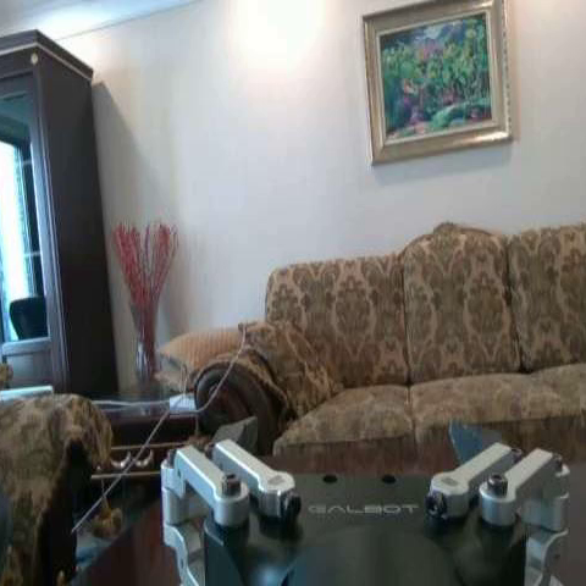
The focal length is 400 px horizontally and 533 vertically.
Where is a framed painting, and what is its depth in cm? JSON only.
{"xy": [436, 55], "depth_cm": 225.5}
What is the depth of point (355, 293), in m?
2.03
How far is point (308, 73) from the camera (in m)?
2.39
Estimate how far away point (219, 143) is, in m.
2.48
